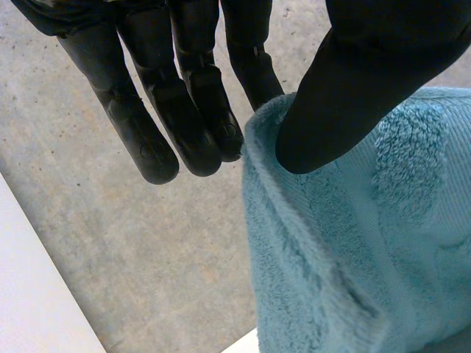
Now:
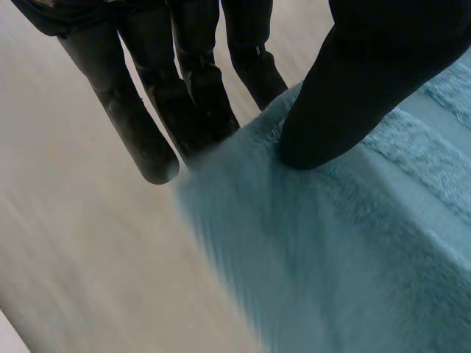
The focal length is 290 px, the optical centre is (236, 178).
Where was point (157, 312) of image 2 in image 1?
[166, 270]
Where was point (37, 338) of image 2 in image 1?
[68, 276]
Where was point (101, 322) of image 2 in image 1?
[120, 271]
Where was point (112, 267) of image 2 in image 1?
[133, 227]
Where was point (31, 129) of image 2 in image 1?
[77, 103]
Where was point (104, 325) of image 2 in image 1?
[122, 274]
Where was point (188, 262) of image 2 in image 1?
[197, 231]
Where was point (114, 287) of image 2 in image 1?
[133, 244]
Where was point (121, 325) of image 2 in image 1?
[136, 276]
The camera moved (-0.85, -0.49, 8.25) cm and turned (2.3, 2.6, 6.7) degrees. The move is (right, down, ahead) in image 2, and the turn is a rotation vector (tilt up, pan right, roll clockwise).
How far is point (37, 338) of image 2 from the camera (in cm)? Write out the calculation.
Same point in image 1: (68, 276)
Lens distortion: small
With the camera's turn undone = (68, 276) rotated by (-2.3, -2.6, -6.7) degrees = (61, 313)
Disparity in y = 313 − 338 = -25 px
Pixels from centre = 313 − 178 = 135 px
Depth = (focal length × move down − pixels from centre × move ahead) ÷ disparity = (290 × (-0.49) − 135 × 8.25) ÷ (-25) = (-142.1 − 1113.75) ÷ (-25) = -1255.85 ÷ (-25) = 50.2 cm
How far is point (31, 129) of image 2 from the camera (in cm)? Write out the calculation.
Same point in image 1: (77, 103)
Lens distortion: small
With the camera's turn undone = (77, 103) rotated by (-2.3, -2.6, -6.7) degrees = (54, 134)
Disparity in x = 54 − 31 = 23 px
Pixels from centre = 54 − 236 = -182 px
Depth = (focal length × move right − pixels from centre × move ahead) ÷ disparity = (290 × (-0.85) − (-182) × 8.25) ÷ 23 = (-246.5 − (-1501.5)) ÷ 23 = 1255 ÷ 23 = 54.6 cm
